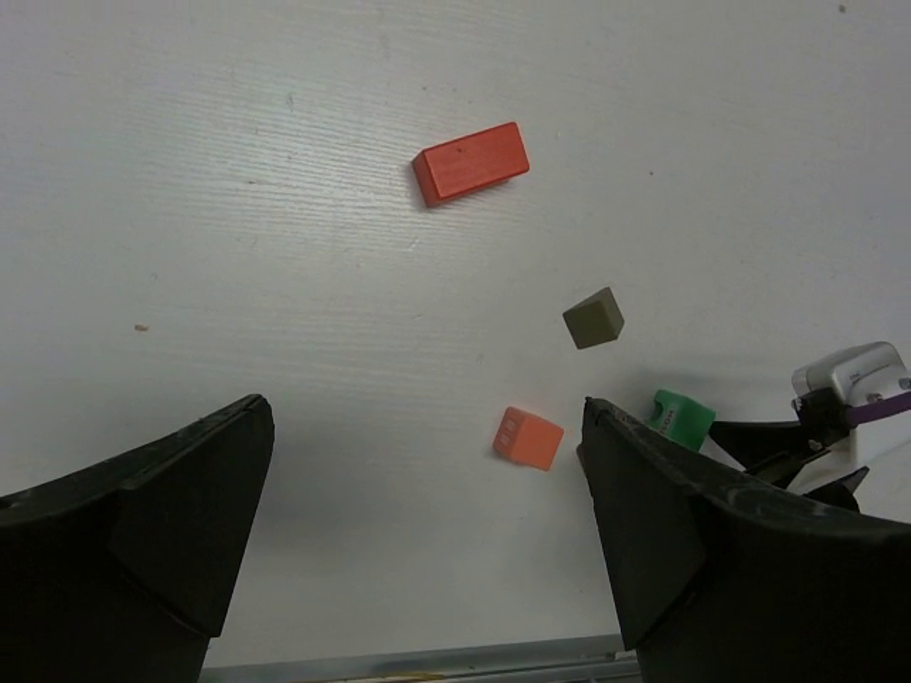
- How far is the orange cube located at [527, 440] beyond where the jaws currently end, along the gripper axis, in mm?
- Still 94 mm.
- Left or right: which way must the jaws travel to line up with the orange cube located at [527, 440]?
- Right, I think.
